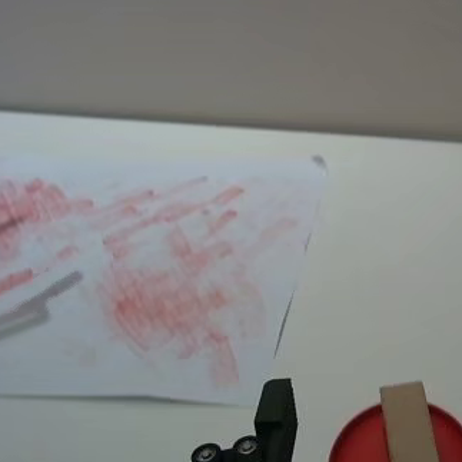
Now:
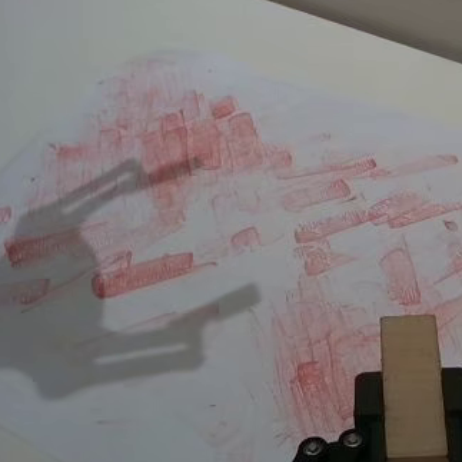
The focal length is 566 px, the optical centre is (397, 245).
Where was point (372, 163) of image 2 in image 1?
[150, 193]
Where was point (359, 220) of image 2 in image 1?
[146, 224]
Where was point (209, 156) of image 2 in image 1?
[30, 215]
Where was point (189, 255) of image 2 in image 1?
[28, 270]
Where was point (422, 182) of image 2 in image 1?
[184, 194]
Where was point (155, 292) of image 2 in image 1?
[7, 294]
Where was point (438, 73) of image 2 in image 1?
[187, 134]
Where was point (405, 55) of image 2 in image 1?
[163, 129]
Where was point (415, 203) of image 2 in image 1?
[181, 206]
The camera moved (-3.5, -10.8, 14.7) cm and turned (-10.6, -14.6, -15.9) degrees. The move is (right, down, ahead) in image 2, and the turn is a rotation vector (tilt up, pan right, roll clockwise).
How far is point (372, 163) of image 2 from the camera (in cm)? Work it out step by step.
Same point in image 1: (150, 193)
Lens distortion: small
Without the rotation = (150, 193) rotated by (10.6, 14.6, 15.9) degrees = (336, 47)
Disparity in y = 47 - 163 = -116 px
Pixels from centre = 47 - 245 = -198 px
Depth = (focal length · move down - pixels from centre · move ahead) / disparity = (566 · (-10.8) - (-198) · 14.7) / (-116) = (-6112.8 - (-2910.6)) / (-116) = -3202.2 / (-116) = 27.6 cm
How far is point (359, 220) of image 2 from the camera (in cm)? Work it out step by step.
Same point in image 1: (146, 224)
Lens distortion: small
Without the rotation = (146, 224) rotated by (10.6, 14.6, 15.9) degrees = (326, 77)
Disparity in y = 77 - 220 = -143 px
Pixels from centre = 77 - 245 = -168 px
Depth = (focal length · move down - pixels from centre · move ahead) / disparity = (566 · (-10.8) - (-168) · 14.7) / (-143) = (-6112.8 - (-2469.6)) / (-143) = -3643.2 / (-143) = 25.5 cm
